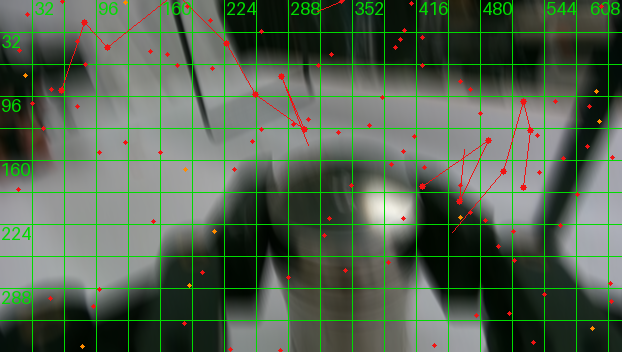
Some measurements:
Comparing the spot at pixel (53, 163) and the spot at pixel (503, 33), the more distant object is the spot at pixel (503, 33).
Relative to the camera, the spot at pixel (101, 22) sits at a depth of 148.0 cm.
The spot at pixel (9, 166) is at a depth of 35.9 cm.
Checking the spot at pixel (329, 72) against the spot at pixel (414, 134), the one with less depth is the spot at pixel (414, 134).
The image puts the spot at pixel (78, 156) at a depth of 36.8 cm.
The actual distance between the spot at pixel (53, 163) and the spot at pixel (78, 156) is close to 2.5 cm.
